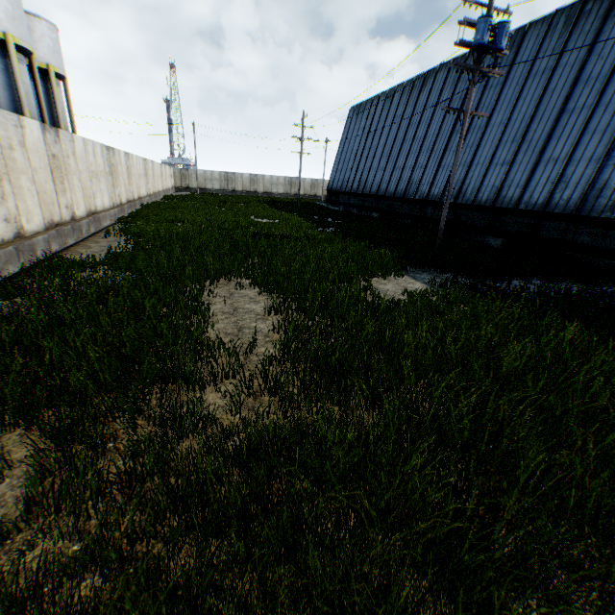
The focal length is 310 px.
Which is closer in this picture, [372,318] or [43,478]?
[43,478]

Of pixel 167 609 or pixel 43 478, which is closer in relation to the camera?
pixel 167 609

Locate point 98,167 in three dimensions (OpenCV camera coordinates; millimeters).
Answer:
(-9452, -6323, 13906)

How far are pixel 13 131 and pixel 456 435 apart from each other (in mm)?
11601

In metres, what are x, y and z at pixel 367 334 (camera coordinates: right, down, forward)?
(1.02, 0.46, 5.21)

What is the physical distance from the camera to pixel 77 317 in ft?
16.4

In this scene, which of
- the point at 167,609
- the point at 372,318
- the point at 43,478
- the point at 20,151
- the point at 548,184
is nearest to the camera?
the point at 167,609

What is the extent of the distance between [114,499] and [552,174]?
1941 cm

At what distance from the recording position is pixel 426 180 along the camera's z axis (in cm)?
2259

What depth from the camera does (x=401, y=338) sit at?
505 centimetres

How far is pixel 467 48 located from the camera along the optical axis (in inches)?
461

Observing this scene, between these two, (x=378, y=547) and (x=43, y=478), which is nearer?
(x=378, y=547)

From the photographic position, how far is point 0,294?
20.2ft

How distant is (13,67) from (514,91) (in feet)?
97.6

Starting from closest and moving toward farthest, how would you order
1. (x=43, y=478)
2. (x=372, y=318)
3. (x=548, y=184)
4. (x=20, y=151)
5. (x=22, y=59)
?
(x=43, y=478) → (x=372, y=318) → (x=20, y=151) → (x=548, y=184) → (x=22, y=59)

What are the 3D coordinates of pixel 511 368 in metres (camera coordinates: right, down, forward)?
(2.93, 0.88, 4.42)

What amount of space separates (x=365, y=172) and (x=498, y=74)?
64.4 feet

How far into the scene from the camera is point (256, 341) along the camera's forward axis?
4.98 meters

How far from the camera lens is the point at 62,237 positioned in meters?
10.0

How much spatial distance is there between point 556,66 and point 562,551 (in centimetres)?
2140

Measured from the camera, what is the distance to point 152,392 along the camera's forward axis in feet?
11.9

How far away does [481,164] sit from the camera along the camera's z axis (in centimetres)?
1827

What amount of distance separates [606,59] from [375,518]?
2050 centimetres
